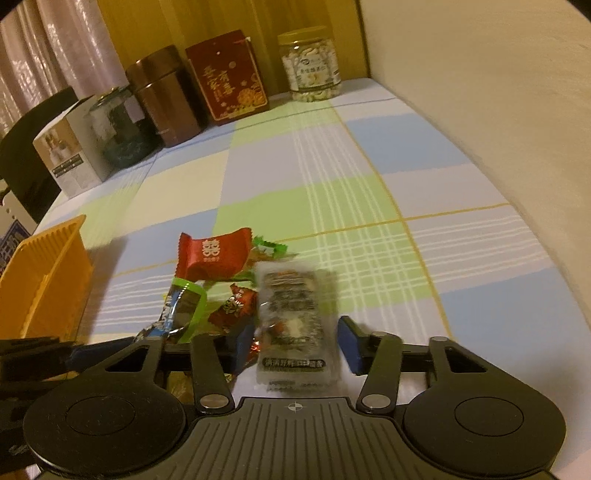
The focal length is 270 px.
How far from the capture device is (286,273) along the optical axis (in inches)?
6.85

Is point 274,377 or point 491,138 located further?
point 491,138

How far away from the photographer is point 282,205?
26.9cm

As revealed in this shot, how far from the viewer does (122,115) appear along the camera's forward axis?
40.8 cm

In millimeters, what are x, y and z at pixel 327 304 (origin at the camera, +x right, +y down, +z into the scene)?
(23, 34, 188)

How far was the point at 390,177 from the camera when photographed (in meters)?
0.26

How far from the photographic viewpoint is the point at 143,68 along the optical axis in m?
0.35

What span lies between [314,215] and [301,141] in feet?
0.50

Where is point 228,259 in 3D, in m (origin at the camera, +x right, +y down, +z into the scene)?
(-0.051, 0.003, 0.212)

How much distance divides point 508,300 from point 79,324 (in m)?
0.40

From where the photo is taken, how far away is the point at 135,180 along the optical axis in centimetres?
42.7

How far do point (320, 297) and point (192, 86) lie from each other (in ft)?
1.55

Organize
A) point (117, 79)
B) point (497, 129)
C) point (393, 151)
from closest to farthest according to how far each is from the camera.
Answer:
point (497, 129) → point (393, 151) → point (117, 79)

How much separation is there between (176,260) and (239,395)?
6.01 inches

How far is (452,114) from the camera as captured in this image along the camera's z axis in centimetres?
26.4

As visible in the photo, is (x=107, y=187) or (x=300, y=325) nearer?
(x=300, y=325)

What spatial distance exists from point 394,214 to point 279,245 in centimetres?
10.3

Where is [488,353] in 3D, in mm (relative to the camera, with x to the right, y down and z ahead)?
(122, 61, 134)

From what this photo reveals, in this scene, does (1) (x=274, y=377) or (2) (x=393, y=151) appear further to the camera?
(2) (x=393, y=151)

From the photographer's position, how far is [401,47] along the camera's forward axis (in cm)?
31.4

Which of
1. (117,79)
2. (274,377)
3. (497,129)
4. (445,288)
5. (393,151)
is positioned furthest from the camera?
(117,79)

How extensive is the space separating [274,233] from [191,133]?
0.35 meters

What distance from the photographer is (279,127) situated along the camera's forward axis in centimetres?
39.9
